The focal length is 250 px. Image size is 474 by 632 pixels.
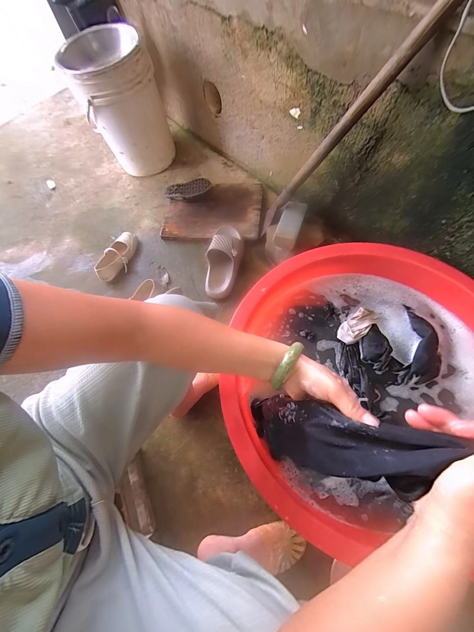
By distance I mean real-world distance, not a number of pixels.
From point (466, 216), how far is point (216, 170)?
2.934ft

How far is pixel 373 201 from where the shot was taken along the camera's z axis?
2.363 ft

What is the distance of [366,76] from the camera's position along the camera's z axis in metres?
0.543

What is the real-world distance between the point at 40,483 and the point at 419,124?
2.739ft

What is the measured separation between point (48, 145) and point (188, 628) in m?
1.583

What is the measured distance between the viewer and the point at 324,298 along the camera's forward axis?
703 millimetres

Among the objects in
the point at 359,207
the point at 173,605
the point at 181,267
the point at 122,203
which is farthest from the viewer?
the point at 122,203

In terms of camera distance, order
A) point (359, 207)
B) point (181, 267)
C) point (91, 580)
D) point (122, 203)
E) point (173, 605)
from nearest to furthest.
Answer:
point (173, 605) → point (91, 580) → point (359, 207) → point (181, 267) → point (122, 203)

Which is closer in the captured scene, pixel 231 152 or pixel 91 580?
pixel 91 580

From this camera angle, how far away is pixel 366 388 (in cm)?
58.2

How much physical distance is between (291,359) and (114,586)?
351 mm

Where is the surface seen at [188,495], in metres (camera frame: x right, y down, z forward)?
(-0.122, 0.447, 0.620)

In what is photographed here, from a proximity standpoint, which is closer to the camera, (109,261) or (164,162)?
(109,261)

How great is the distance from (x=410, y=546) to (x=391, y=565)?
2.2 centimetres

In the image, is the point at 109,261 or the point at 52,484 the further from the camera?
the point at 109,261

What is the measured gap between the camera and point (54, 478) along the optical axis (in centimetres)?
22.2

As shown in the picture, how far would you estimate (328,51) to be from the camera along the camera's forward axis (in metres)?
0.570

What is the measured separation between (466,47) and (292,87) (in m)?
0.413

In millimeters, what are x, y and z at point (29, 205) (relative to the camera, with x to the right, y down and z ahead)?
(-848, -451, 1018)

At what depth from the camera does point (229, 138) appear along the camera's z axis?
984mm

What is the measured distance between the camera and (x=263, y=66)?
2.362 ft

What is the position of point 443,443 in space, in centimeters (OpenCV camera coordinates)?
(18.9, 11.7, 22.8)

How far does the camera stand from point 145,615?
276mm
